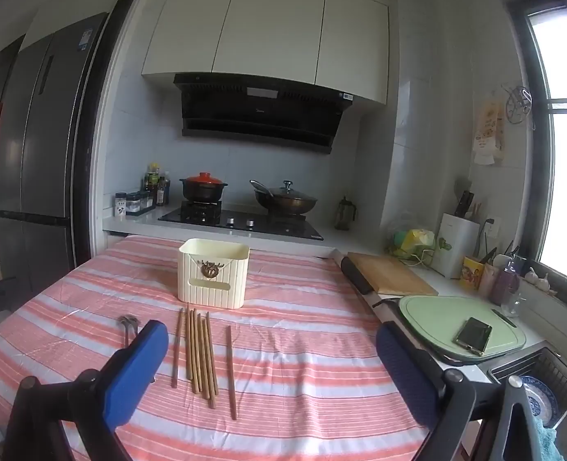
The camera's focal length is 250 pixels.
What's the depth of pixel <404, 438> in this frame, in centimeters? 24.5 centimeters
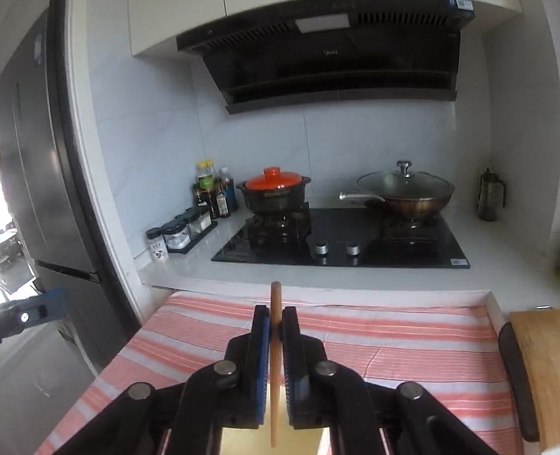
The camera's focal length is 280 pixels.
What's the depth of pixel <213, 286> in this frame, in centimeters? 73.2 centimeters
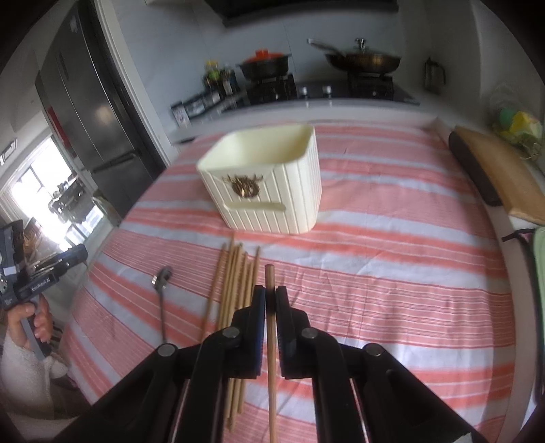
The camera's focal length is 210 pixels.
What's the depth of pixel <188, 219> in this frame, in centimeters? 40.6 centimeters
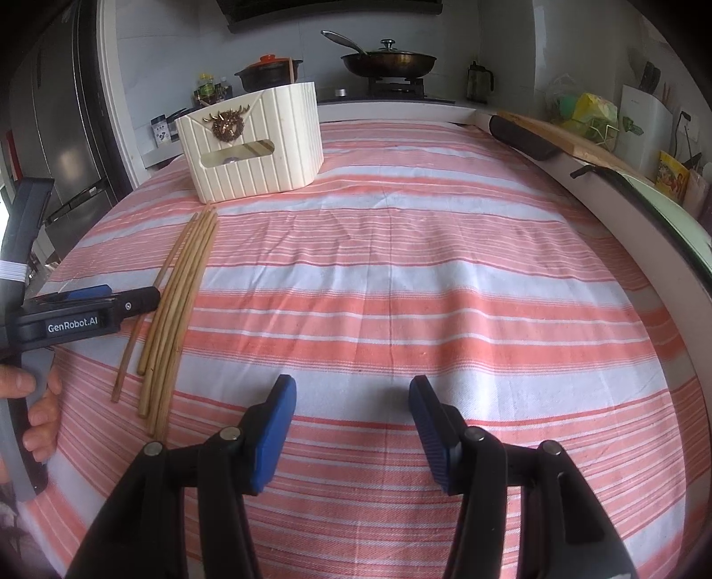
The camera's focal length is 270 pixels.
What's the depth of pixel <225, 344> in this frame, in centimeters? 15.0 centimeters
